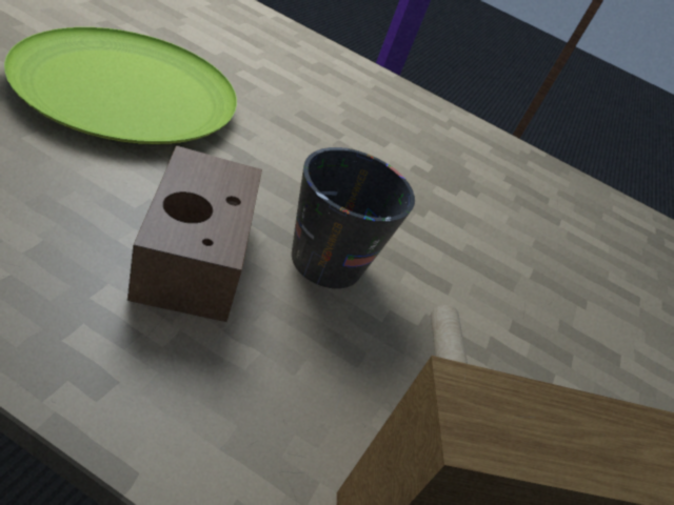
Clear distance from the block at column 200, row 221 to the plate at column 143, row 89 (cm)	6.4
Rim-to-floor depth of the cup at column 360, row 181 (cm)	8.7
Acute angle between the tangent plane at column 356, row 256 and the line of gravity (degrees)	9
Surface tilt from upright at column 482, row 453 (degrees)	90
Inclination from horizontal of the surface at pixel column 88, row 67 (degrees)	0
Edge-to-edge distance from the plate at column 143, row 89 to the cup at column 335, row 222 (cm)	15.2
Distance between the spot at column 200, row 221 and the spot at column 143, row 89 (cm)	26.2
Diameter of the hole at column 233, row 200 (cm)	1.3
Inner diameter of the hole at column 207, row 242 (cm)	0.9
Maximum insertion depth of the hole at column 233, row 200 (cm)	0.5
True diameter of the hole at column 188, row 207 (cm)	3.8
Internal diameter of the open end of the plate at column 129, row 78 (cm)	23.7
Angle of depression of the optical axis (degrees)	39
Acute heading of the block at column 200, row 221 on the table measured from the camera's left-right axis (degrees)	89
